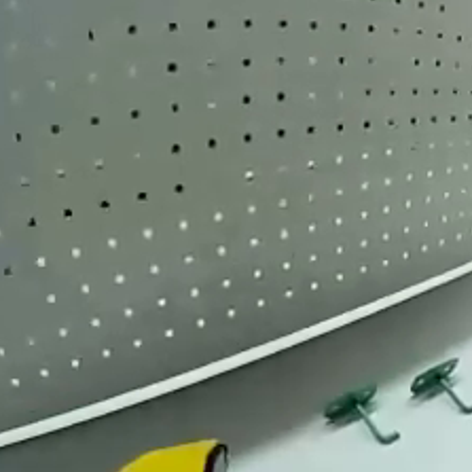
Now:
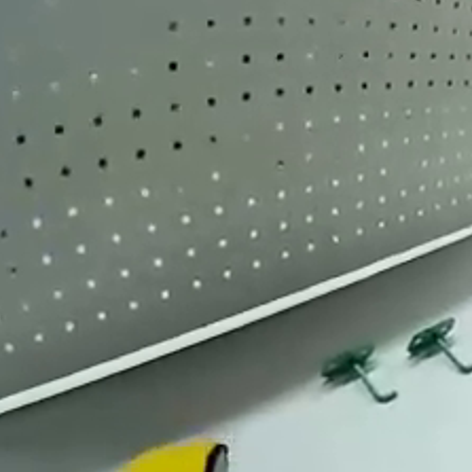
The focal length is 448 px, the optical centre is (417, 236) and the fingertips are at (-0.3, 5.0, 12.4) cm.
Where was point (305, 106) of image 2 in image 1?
[307, 146]
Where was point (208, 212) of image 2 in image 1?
[211, 253]
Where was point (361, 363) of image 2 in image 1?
[363, 404]
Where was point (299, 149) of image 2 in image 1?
[301, 188]
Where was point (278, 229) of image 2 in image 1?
[281, 269]
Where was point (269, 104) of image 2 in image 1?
[271, 145]
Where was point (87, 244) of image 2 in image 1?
[91, 284]
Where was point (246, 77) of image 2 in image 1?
[247, 118]
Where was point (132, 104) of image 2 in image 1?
[133, 147]
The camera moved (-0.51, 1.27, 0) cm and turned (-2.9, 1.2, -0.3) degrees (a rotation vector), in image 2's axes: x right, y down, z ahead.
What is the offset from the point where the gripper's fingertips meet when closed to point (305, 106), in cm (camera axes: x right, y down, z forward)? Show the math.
Same point in image 1: (307, 146)
Lens distortion: too large to triangulate
Depth ≈ 31.4 cm
Right of the camera ≈ -8.3 cm
Down from the camera ≈ -9.6 cm
From the fingertips = (right, down, depth) - fingertips = (-8.3, -9.6, 31.4) - (-0.3, 5.0, 12.4) = (-8.0, -14.6, 19.0) cm
Is that point where the fingertips would close? no
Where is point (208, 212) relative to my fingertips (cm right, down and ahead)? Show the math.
Same point in image 1: (211, 253)
Lens distortion: too large to triangulate
Depth ≈ 28.8 cm
Right of the camera ≈ -14.6 cm
Down from the camera ≈ -1.7 cm
From the fingertips = (right, down, depth) - fingertips = (-14.6, -1.7, 28.8) - (-0.3, 5.0, 12.4) = (-14.3, -6.7, 16.4) cm
Is that point where the fingertips would close? no
